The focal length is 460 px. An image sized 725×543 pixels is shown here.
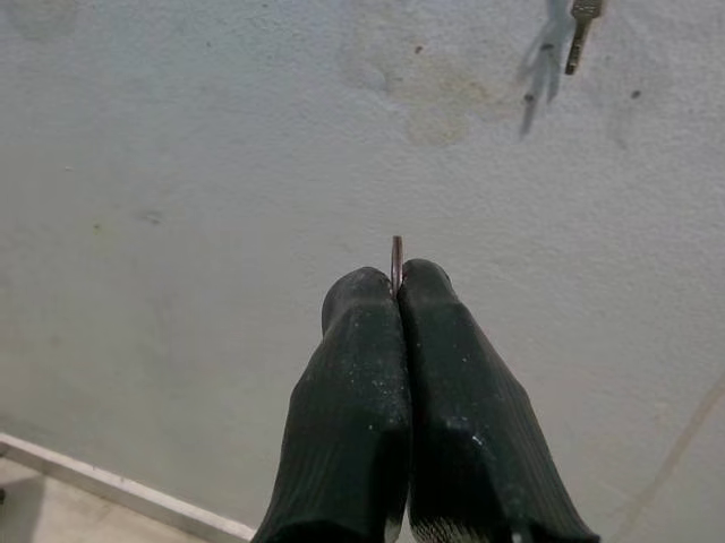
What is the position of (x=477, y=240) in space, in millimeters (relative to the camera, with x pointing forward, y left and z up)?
(322, -84, 15)

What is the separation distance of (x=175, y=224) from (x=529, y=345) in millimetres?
319

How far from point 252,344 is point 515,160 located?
31.4cm

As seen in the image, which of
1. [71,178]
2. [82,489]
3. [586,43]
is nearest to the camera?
[586,43]

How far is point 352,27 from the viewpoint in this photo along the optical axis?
275 millimetres

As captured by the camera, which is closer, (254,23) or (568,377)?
(254,23)

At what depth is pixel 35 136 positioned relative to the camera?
408 millimetres

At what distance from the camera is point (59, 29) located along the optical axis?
0.340 m

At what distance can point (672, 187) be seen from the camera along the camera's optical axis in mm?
262

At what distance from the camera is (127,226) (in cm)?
43.5

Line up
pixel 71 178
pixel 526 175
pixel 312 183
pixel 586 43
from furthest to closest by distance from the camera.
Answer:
1. pixel 71 178
2. pixel 312 183
3. pixel 526 175
4. pixel 586 43

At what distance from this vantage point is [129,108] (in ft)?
1.172

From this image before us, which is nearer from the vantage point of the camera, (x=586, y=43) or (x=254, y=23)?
(x=586, y=43)

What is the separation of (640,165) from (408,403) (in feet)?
0.870

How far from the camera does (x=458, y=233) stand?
0.324 metres

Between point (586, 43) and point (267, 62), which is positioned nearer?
point (586, 43)

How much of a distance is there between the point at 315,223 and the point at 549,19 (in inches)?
8.05

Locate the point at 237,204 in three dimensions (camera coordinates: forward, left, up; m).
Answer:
(0.376, 0.099, 0.047)

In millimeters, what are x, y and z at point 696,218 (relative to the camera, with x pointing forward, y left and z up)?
(267, -199, 24)

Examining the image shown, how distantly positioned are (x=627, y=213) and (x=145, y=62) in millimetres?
342

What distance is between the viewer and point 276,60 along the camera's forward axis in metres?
0.299

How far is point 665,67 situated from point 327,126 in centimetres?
19.5

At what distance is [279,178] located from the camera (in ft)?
1.141
